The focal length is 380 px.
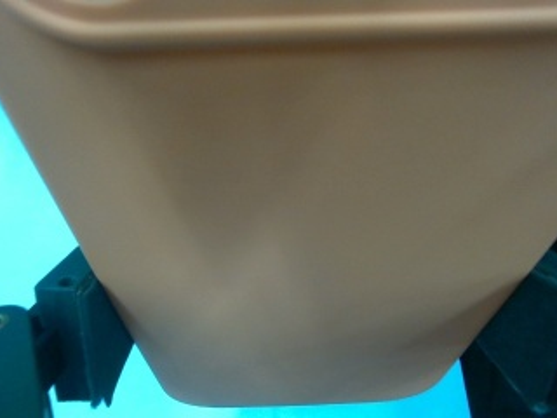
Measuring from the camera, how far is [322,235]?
58 mm

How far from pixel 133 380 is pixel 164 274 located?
13.0cm

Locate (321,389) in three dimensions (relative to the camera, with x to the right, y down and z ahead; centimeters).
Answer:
(1.1, 4.5, 9.5)

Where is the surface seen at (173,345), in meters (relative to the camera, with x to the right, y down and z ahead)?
(-0.022, 0.029, 0.079)

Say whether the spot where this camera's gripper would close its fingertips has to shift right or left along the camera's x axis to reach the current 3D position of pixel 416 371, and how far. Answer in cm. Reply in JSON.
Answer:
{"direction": "right", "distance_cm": 3.0}

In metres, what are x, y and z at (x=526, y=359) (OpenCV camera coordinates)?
(0.046, 0.028, 0.072)

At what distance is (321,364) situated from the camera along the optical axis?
0.086 m

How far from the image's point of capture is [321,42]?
0.038 m

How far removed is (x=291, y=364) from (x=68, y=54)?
74 mm

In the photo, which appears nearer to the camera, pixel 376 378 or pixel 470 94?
pixel 470 94

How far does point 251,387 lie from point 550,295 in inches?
2.58

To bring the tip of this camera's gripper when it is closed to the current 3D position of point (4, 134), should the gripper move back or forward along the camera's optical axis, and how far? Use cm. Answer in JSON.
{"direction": "forward", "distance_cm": 11.3}

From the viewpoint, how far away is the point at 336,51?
1.51 inches

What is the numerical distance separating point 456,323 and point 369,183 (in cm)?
4.5

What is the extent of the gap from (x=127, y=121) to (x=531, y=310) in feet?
0.242

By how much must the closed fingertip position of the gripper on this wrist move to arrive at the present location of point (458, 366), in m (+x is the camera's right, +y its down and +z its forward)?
(0.076, 0.064, 0.059)

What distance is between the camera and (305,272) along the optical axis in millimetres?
63

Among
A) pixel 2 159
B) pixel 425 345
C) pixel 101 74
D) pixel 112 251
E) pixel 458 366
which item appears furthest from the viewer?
pixel 2 159

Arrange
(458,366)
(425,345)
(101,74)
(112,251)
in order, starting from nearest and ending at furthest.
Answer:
(101,74)
(112,251)
(425,345)
(458,366)

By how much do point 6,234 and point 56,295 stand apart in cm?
17.2

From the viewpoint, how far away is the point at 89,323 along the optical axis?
66mm

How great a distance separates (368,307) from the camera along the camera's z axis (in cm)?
7.2

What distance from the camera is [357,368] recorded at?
89mm

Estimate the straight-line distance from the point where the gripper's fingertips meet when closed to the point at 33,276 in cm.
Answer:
15.1

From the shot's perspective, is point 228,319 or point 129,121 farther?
point 228,319

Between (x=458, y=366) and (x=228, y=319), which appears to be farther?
(x=458, y=366)

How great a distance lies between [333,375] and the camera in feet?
0.296
